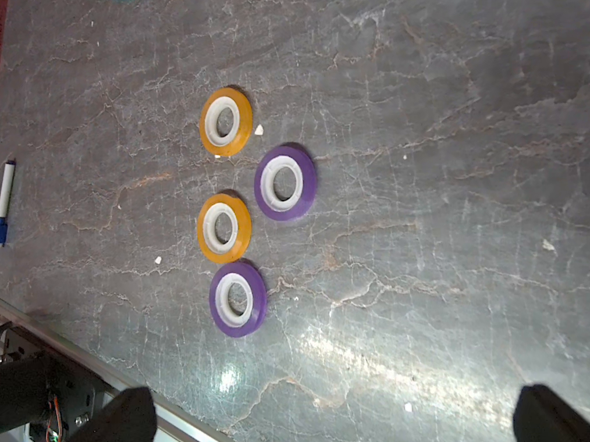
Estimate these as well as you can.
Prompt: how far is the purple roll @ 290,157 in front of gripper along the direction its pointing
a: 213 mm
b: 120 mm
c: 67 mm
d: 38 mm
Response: a

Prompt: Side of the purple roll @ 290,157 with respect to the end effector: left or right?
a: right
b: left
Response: b

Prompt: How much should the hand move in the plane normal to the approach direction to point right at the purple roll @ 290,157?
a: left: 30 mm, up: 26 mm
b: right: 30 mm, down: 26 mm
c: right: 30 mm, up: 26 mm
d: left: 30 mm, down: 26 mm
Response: d

